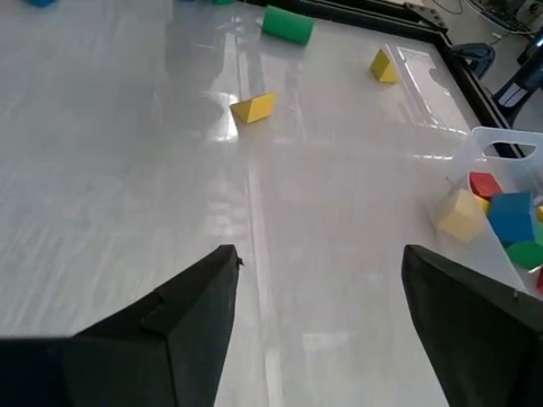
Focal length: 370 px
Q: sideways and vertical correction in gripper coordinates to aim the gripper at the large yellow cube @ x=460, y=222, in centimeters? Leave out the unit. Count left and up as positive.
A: -14.4, -7.1
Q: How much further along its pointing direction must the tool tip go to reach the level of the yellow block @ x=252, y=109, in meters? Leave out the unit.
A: 0.262
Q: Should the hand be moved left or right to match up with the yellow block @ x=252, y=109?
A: left
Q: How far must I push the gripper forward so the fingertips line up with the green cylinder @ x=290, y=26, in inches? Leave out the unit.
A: 15.7
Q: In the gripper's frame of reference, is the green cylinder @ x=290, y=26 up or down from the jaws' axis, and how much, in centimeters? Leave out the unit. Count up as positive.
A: 10.1
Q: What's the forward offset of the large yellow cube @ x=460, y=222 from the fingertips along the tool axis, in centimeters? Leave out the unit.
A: 19.6
